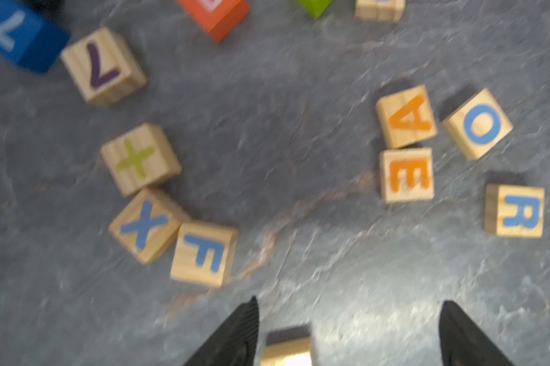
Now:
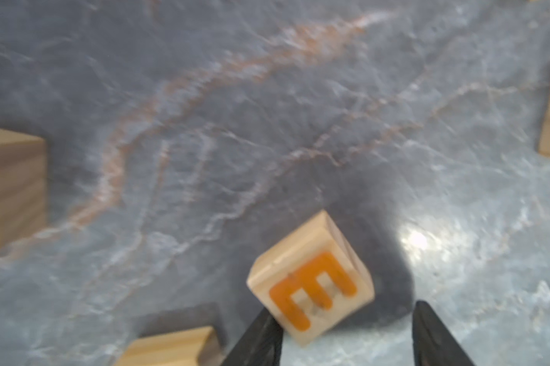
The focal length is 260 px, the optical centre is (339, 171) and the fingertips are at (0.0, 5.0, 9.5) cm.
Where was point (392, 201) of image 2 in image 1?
[409, 259]
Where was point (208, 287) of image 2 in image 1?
[309, 311]
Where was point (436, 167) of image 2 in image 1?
[432, 239]
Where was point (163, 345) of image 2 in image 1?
[286, 347]
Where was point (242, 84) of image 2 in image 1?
[334, 201]
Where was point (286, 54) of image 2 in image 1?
[355, 186]
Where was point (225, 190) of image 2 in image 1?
[323, 254]
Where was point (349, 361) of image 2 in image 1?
[390, 363]
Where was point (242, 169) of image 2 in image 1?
[332, 242]
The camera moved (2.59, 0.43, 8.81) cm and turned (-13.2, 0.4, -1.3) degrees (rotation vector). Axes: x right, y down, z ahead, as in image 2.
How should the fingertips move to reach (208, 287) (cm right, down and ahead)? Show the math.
Same point in image 1: (309, 311)
Lens distortion: small
Without the rotation = (309, 311) rotated by (13.2, -0.4, 1.3) degrees = (308, 241)
Shift in x = 308 - 208 = 100 px
Pixels from centre = 308 - 339 = -31 px
Depth = (focal length * move right - pixels from centre * move ahead) / shift = (260 * 2.59 - (-31) * 8.81) / 100 = (673.4 - (-273.11)) / 100 = 946.51 / 100 = 9.5 cm
Right of the camera ≈ -4.8 cm
Down from the camera ≈ 4.0 cm
Offset = (right, down, depth) - fingertips = (-4.8, 4.0, 9.5) - (0.0, 5.0, 9.5) = (-4.8, -1.0, 0.0) cm
If I closed now, would that point be between the fingertips? maybe
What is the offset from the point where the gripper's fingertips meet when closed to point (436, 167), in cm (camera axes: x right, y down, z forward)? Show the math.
Same point in image 1: (432, 239)
Lens distortion: small, but non-square pixels can throw off triangulation
Depth ≈ 9.0 cm
Right of the camera = (x - centre x) * depth / focal length = (436 - 339) * 9.0 / 260 = 3.4 cm
Down from the camera = (y - centre y) * depth / focal length = (167 - 171) * 9.0 / 260 = -0.1 cm
Offset = (right, down, depth) - fingertips = (3.4, -0.1, 9.0) - (0.0, 5.0, 9.5) = (3.4, -5.1, -0.5) cm
If I closed now, would that point be between the fingertips? no
